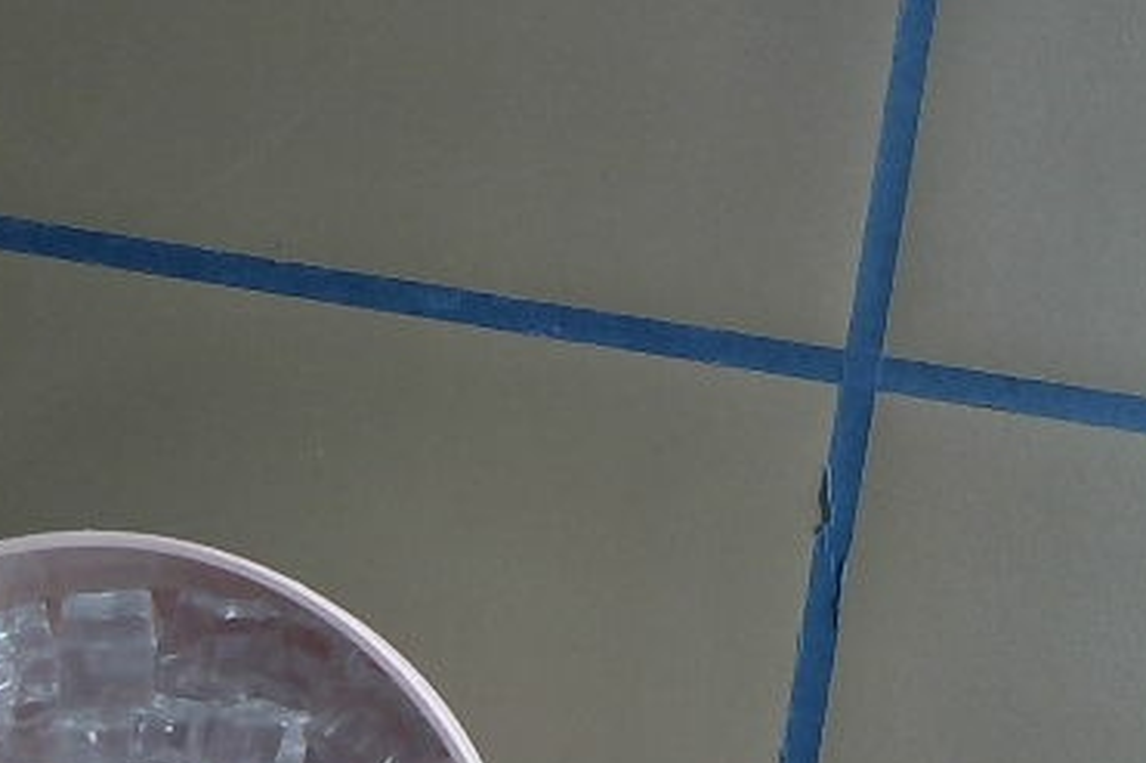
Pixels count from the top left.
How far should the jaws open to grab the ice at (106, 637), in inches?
1 inch
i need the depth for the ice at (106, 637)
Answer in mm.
359 millimeters
